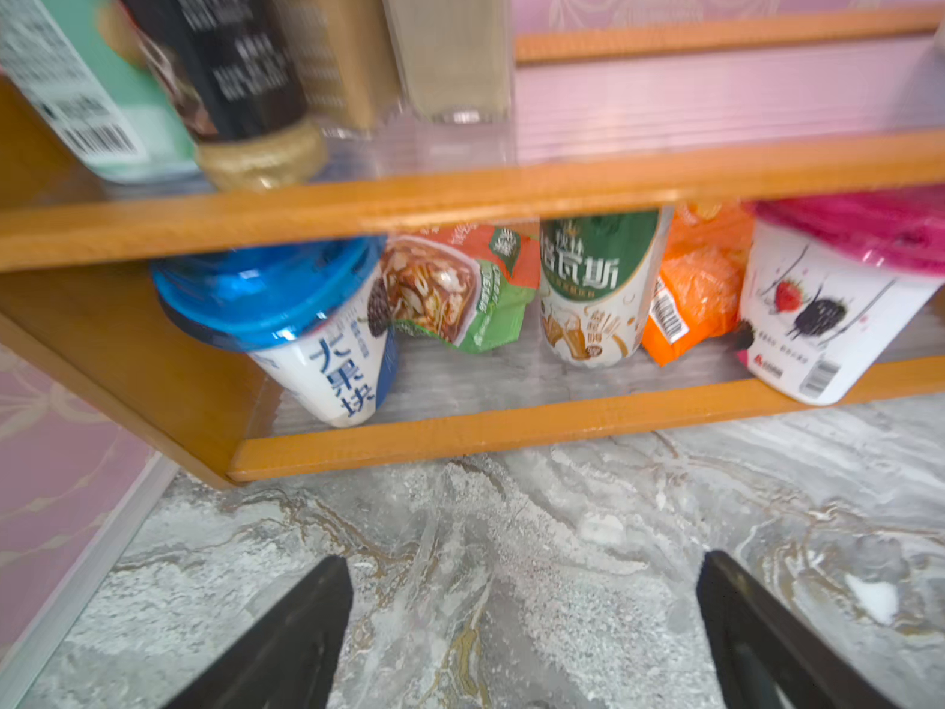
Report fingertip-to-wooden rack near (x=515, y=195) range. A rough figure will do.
0.09 m.
